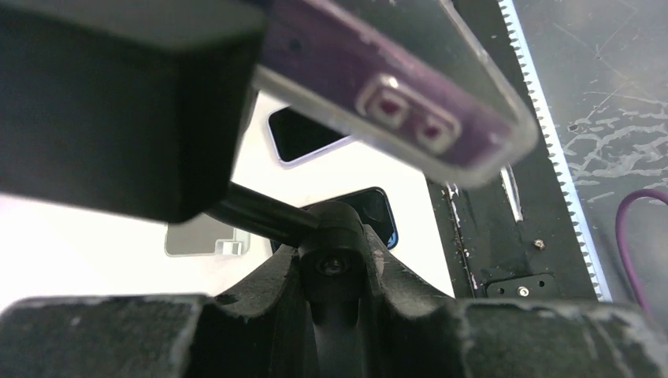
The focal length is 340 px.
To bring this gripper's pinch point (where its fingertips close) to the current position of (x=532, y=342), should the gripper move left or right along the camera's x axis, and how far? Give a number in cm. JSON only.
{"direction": "right", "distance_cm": 2.0}

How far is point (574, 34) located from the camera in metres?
0.379

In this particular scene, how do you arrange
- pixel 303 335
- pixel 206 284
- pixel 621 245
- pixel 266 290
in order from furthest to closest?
pixel 206 284 → pixel 621 245 → pixel 303 335 → pixel 266 290

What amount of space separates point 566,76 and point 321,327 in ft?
1.322

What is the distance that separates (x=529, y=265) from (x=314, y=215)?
331mm

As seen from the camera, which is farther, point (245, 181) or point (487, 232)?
point (245, 181)

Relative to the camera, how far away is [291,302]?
8.5 centimetres

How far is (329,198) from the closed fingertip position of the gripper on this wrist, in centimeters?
26.8

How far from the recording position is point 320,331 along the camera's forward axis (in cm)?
12.1

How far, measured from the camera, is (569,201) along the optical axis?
358 millimetres

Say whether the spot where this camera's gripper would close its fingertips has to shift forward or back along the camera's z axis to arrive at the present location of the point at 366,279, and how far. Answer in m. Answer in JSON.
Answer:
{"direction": "back", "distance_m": 0.045}

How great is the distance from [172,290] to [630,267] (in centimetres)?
52.4

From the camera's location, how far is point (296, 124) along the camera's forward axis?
1.410 feet

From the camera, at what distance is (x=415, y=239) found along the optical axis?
1.279ft

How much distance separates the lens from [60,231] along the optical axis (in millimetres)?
498

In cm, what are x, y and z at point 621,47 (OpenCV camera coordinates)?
(30.6, -15.5, 36.6)

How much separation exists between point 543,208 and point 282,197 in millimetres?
299

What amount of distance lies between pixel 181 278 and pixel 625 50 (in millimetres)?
588

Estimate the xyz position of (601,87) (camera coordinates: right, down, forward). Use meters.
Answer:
(0.284, -0.112, 0.365)

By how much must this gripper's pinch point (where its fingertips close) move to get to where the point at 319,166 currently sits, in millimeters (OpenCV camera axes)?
(-23, -48, 276)

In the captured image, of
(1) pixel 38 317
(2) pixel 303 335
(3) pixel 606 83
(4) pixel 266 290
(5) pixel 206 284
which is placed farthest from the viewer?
(5) pixel 206 284

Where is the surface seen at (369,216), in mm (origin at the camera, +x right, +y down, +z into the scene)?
(35, 30, 395)

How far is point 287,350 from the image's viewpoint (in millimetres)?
80

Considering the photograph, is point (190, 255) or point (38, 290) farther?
point (38, 290)

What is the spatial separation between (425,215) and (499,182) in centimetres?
8.8

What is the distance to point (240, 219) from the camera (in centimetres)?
10.0
